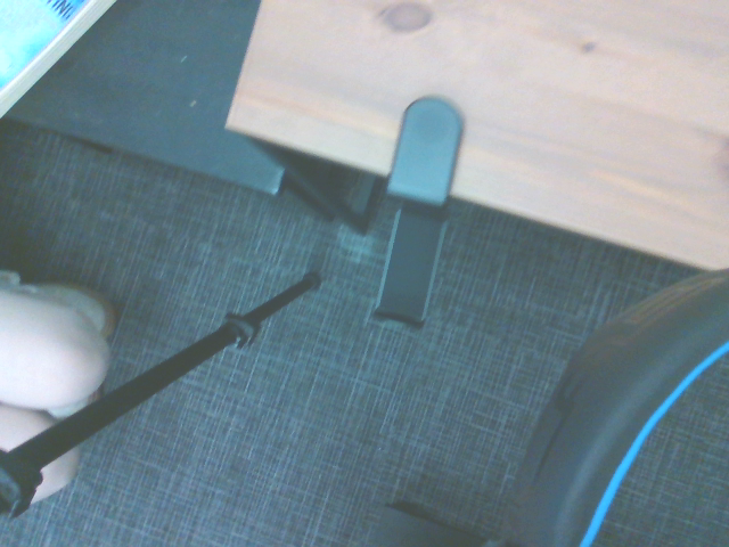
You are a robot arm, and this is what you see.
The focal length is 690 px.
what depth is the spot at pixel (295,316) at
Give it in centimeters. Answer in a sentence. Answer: Along the camera's viewing axis, the spot at pixel (295,316) is 118.0 centimeters out.
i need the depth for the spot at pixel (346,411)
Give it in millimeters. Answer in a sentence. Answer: The range from the camera to the spot at pixel (346,411) is 1165 millimeters.
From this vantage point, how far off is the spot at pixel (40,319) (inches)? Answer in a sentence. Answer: Along the camera's viewing axis, the spot at pixel (40,319) is 31.8 inches out.
